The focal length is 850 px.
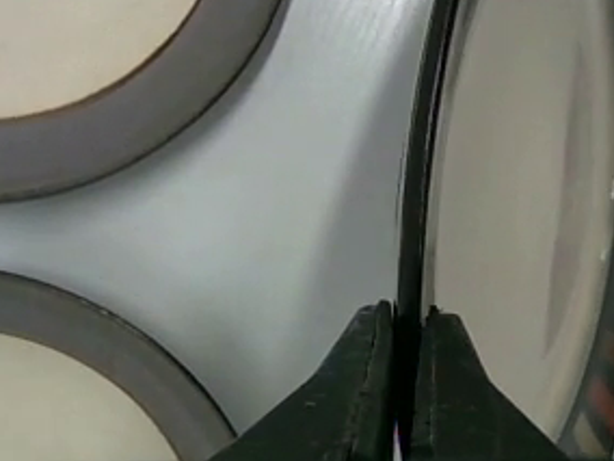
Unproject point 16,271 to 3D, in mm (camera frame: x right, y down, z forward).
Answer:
(-105, 15, 333)

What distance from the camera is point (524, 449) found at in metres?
0.08

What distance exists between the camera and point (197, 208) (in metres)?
0.32

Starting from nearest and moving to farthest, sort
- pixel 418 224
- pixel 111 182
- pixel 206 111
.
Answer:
pixel 418 224 → pixel 206 111 → pixel 111 182

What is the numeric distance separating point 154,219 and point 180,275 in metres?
0.02

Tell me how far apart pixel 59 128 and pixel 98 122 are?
0.52 inches

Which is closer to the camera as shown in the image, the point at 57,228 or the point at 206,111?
the point at 206,111

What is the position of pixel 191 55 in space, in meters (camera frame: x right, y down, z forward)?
(-0.038, -0.059, 0.296)

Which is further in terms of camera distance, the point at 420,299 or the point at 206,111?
the point at 206,111

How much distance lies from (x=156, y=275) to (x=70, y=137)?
0.06 m

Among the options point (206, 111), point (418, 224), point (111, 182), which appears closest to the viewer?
point (418, 224)

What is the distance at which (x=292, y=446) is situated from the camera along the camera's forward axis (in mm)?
89

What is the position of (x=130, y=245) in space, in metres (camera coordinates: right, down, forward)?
(-0.063, 0.006, 0.328)

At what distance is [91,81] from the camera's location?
1.028 ft

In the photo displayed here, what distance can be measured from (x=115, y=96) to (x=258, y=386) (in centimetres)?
11.9

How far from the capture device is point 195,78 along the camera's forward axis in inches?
11.61

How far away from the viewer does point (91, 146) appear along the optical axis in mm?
302

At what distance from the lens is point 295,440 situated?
90 mm

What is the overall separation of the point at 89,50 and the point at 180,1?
1.43 inches

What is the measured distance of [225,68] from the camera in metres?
0.29

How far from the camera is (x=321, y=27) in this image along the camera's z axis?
12.13 inches

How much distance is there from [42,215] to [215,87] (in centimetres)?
8.5

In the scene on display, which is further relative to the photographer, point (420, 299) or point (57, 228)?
point (57, 228)
